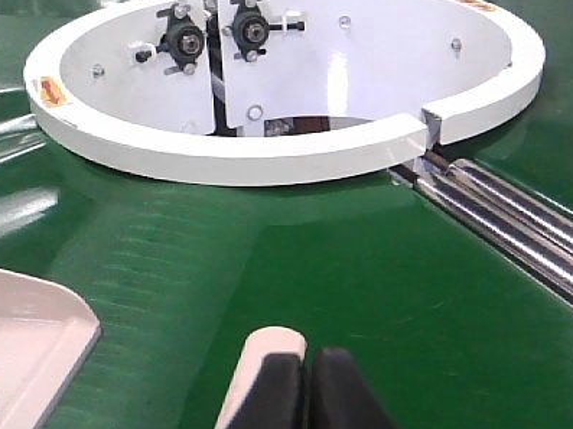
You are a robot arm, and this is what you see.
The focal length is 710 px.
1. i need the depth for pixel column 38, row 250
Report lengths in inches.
23.9 in
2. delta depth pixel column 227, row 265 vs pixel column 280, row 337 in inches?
6.2 in
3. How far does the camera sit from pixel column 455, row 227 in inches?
24.6 in
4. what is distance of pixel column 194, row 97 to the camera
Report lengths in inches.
45.2 in
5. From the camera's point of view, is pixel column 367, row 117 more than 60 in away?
no
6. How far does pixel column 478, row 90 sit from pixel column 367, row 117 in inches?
16.8 in
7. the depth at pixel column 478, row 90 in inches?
30.3 in
